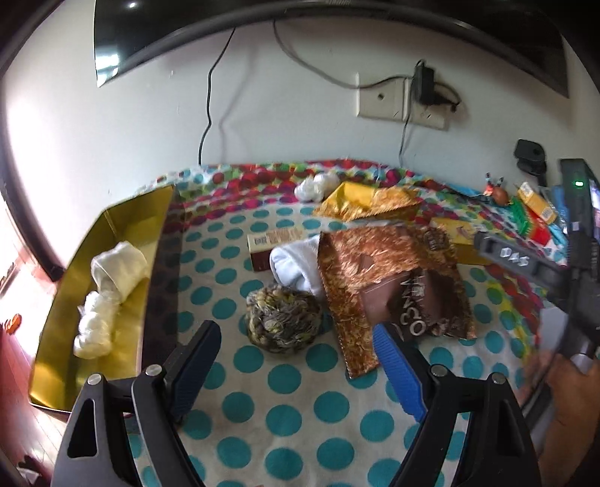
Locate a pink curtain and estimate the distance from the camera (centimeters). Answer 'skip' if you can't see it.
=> skip
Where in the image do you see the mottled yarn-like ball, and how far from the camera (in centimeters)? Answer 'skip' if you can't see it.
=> 283,318, 14.1cm
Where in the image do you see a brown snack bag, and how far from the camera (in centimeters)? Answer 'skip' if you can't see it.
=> 394,285, 15.3cm
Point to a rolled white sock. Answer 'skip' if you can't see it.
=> 296,266
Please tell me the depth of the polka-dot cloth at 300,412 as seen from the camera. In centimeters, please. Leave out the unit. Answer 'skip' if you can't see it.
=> 13.4
